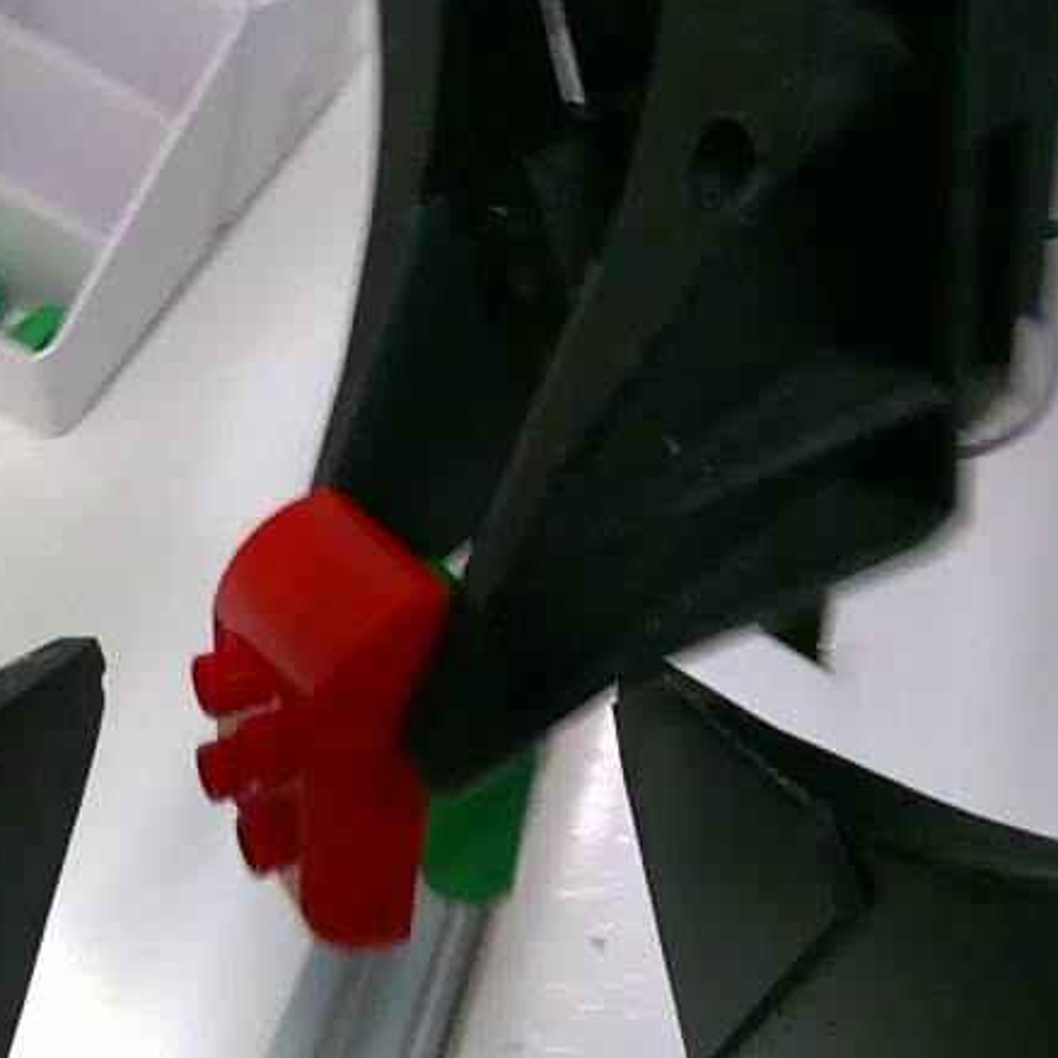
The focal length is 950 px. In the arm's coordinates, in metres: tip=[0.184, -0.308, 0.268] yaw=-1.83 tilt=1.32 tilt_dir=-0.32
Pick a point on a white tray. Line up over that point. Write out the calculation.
White tray: pixel (80, 375)
Spot straight below the gripper: (352, 670)
Gap right in the picture ≈ -0.081 m
Gap up in the picture ≈ 0.195 m
Picture right, in the arm's axes = (cos(yaw), sin(yaw)) = (cos(-1.83), sin(-1.83)) = (-0.256, -0.967)
Picture up, in the arm's axes = (-sin(yaw), cos(yaw)) = (0.967, -0.256)
Move = gap right × picture right + gap up × picture up = -0.081 × (-0.256, -0.967) + 0.195 × (0.967, -0.256) = (0.209, 0.028) m
New position = tip + move = (0.184, -0.308) + (0.209, 0.028) = (0.393, -0.280) m
Length of the move = √(0.209² + 0.028²) = 0.211 m
Lined up before the move (within 0.02 m)? 0.211 ≥ 0.02, so no
